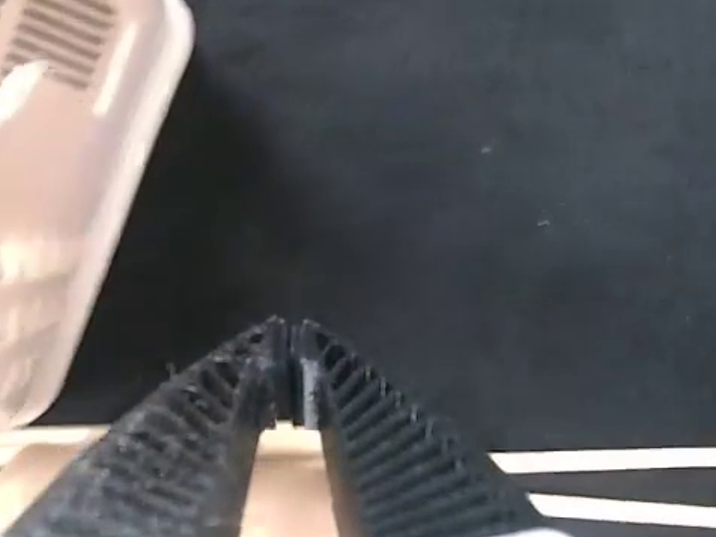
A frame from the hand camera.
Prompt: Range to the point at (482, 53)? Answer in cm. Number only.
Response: 21.7

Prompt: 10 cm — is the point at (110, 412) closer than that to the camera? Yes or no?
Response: No.

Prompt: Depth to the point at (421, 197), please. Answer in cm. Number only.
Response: 21.6

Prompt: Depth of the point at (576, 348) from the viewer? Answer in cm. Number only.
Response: 22.0

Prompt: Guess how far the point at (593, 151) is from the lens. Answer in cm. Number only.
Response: 22.0

